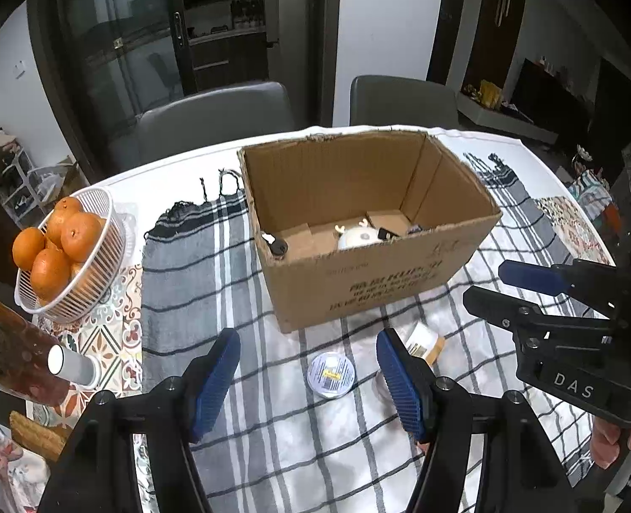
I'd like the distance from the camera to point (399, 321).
12 inches
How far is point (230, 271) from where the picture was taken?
13 inches
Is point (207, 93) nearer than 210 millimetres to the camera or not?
nope
